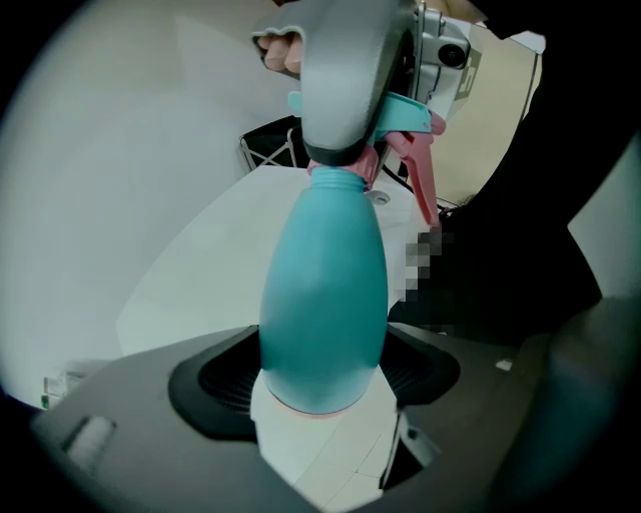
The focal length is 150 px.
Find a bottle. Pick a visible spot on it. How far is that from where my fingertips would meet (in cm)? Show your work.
Where the fingertips would meet: pixel (331, 323), depth ≈ 11.0 cm
Bottle: pixel (324, 309), depth ≈ 5.8 cm
Ahead = object depth − fingertip depth = 5.8 − 11.0 = -5.2 cm
Right of the fingertips ≈ -0.7 cm
Down from the fingertips ≈ -3.1 cm
Total distance = √(ahead² + right² + down²) = √((-5.2)² + (-0.7)² + (-3.1)²) = 6.1 cm
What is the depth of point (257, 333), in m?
0.072
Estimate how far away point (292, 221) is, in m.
0.064
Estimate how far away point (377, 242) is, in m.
0.063
